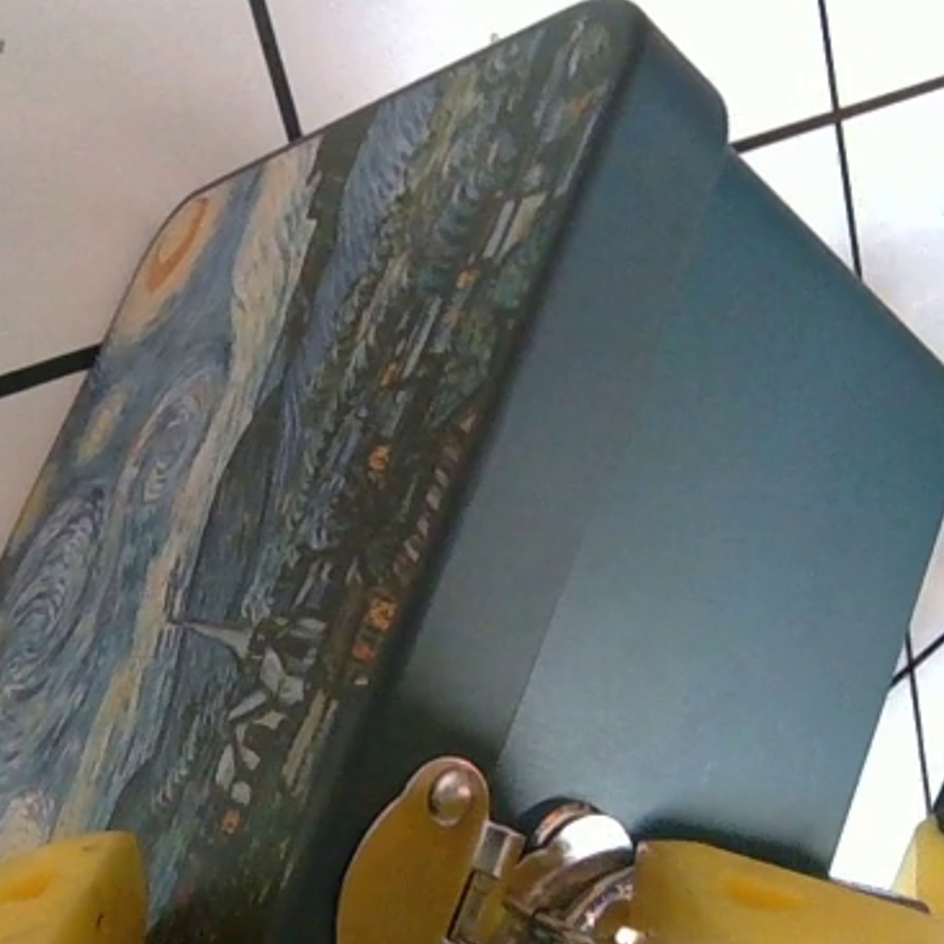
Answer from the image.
Query: How far left/right, up/down and in/out from the fingertips is the brass hasp @ (x=417, y=886)? Answer in a sentence.
Result: Using the gripper's own axes, the move from the fingertips to the brass hasp @ (x=417, y=886) is 0.2 cm right, 0.6 cm up and 0.5 cm back.
Query: To aim the TCP right at the blue painting-print box @ (x=330, y=490), is that up or down in the image? Answer in a sentence.
Result: Judging by the wrist camera, the tool tip reaches alignment with the blue painting-print box @ (x=330, y=490) by moving up.
Query: How much does the wrist need to advance for the fingertips to be even with the blue painting-print box @ (x=330, y=490)? Answer in a sentence.
Result: For the fingertips to be even with the blue painting-print box @ (x=330, y=490), the arm must advance 2.4 cm.
Query: How far should you strafe to line up with the blue painting-print box @ (x=330, y=490)? Answer in a sentence.
Result: Seen from the wrist camera, the blue painting-print box @ (x=330, y=490) is offset from the fingertips by 0.6 cm left.
